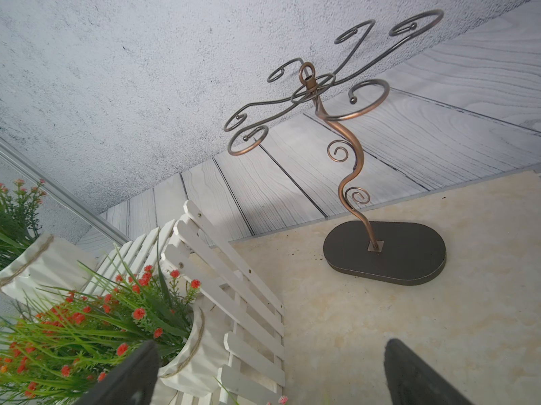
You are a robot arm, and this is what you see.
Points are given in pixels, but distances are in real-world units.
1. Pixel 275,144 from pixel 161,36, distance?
26.7cm
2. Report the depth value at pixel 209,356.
25.9cm
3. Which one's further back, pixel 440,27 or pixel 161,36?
pixel 161,36
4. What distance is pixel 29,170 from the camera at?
66.4cm
